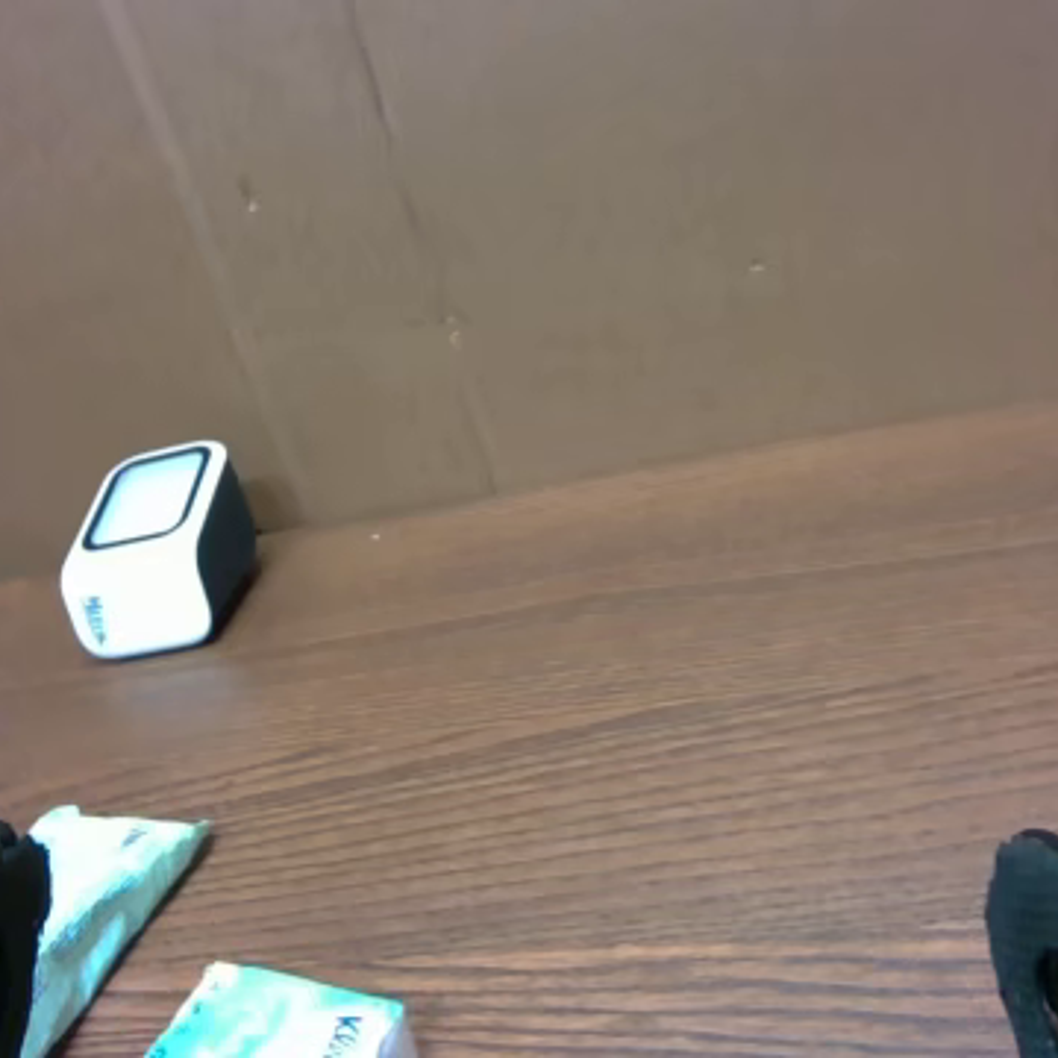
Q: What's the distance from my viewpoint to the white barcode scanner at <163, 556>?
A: 55 centimeters or so.
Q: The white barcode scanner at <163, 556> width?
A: About 12 centimeters, judging by the image.
